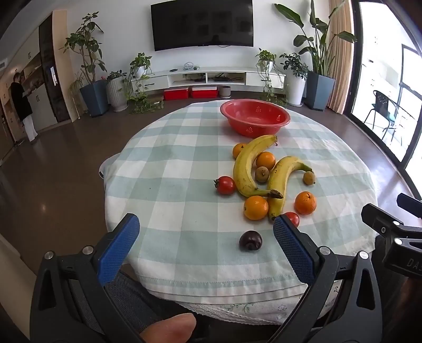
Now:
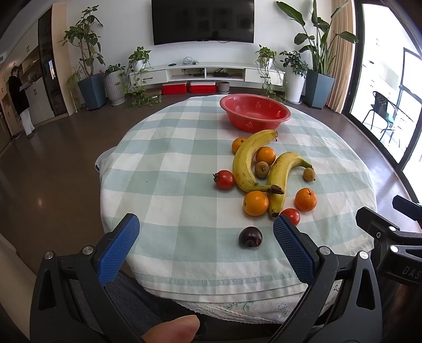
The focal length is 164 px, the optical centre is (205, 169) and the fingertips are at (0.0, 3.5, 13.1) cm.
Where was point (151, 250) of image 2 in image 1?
[154, 254]
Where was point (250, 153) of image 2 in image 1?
[250, 158]
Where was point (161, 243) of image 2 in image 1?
[164, 247]
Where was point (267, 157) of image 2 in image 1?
[267, 161]
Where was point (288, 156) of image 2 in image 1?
[287, 160]
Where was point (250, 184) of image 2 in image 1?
[250, 189]
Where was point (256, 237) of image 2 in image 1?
[256, 240]
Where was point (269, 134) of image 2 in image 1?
[268, 139]
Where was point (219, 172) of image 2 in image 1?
[219, 178]
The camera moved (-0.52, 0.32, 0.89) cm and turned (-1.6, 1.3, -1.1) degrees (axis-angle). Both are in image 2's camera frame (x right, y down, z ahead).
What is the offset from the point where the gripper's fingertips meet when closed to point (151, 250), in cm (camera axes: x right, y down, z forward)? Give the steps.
Match in image 1: (154, 254)
Lens distortion: too large to triangulate
Depth ≈ 21.5 cm
Right of the camera ≈ -8.2 cm
Down from the camera ≈ 12.4 cm
From the fingertips = (right, down, depth) - fingertips = (-8.2, 12.4, 21.5) - (0.0, 3.5, 13.1) = (-8.2, 8.9, 8.4) cm
Between the fingers? no
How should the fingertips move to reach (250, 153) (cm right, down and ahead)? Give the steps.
Match in image 1: (250, 158)
Lens distortion: small
Corrected for the turn = (250, 158) rotated by (1.6, -1.3, 1.1) degrees = (246, 154)
Parallax in x = 246 - 250 = -4 px, too small to triangulate
Depth ≈ 31.9 cm
Right of the camera ≈ 9.0 cm
Down from the camera ≈ -3.2 cm
From the fingertips = (right, down, depth) - fingertips = (9.0, -3.2, 31.9) - (0.0, 3.5, 13.1) = (9.0, -6.7, 18.8) cm
Between the fingers? no
